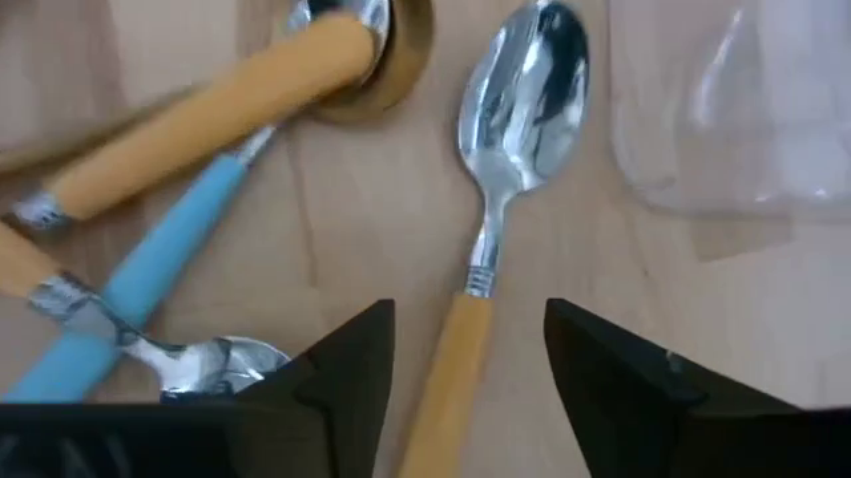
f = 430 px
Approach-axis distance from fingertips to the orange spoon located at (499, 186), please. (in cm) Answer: around 4.7 cm
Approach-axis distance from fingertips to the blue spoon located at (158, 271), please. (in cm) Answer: around 1.5 cm
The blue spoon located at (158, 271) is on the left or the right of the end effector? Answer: left
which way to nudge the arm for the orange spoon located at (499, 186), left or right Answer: right
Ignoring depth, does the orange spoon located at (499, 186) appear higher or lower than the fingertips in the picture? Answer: higher
